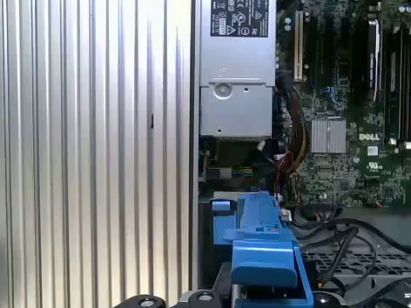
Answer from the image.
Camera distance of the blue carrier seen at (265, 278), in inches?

I'd estimate 3.9 in.

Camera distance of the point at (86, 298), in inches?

I'd estimate 18.5 in.

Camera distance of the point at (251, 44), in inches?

I'd estimate 11.8 in.

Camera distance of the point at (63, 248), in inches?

I'd estimate 18.7 in.

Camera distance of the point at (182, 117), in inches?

I'd estimate 18.4 in.

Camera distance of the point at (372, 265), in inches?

I'd estimate 14.3 in.

